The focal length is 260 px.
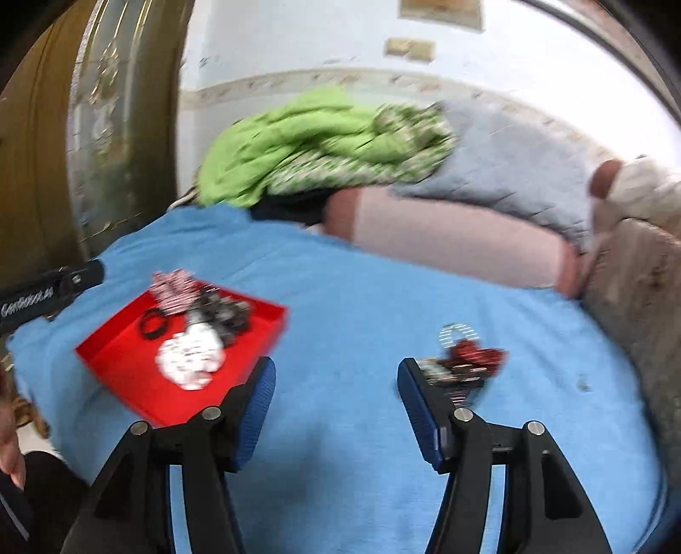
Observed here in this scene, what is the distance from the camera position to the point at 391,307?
45.8cm

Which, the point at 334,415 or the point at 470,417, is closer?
the point at 470,417

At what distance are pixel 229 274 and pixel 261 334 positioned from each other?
7.49 inches

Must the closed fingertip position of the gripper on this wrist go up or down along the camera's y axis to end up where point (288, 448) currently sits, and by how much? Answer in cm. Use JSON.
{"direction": "down", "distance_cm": 11.4}

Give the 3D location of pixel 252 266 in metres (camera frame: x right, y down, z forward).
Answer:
(-0.173, -0.056, 0.521)

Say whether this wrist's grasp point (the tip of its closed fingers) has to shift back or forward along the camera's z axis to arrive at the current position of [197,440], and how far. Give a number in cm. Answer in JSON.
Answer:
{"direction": "back", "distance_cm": 7.0}

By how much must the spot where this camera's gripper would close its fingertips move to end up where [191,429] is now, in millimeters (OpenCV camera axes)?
(-45, 5, -66)

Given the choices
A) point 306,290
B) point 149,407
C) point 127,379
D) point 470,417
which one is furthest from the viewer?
point 306,290

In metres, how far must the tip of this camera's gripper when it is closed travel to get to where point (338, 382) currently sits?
0.190

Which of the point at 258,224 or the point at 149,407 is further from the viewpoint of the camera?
the point at 258,224

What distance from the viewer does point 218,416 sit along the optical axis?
0.233ft

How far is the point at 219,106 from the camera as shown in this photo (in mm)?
880

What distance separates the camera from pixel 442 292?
1.722ft

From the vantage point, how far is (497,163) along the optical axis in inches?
21.77

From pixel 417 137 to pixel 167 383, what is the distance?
74.2 centimetres

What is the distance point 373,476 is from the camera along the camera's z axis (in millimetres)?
202

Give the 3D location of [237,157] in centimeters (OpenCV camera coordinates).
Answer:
(-31.2, -43.6, 70.9)

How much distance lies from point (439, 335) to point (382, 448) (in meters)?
0.227

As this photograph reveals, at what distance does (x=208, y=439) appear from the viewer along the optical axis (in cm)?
6.0

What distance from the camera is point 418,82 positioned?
2.157 feet

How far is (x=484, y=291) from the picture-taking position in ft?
1.811

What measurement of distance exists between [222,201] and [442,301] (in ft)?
2.259

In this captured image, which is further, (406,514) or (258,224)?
(258,224)

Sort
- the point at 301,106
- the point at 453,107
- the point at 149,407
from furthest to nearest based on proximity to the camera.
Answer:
the point at 301,106, the point at 453,107, the point at 149,407

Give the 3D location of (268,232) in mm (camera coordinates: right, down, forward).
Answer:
(-183, -168, 678)

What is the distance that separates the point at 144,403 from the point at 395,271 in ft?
1.775

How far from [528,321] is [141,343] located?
2.310 ft
